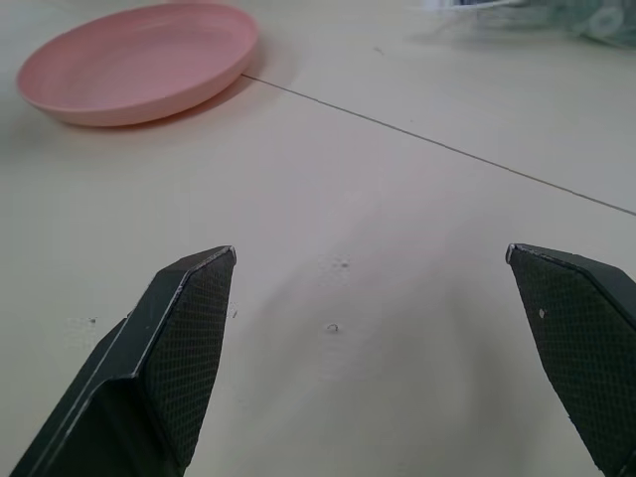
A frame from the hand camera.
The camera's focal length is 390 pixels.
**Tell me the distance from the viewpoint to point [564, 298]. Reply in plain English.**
7.9 centimetres or so.

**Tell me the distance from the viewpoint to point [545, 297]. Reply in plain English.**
8.6 centimetres from the camera.

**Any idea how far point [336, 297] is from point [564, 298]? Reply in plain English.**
It's about 10.4 centimetres.

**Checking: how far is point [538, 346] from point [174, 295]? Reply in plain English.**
8.1 centimetres

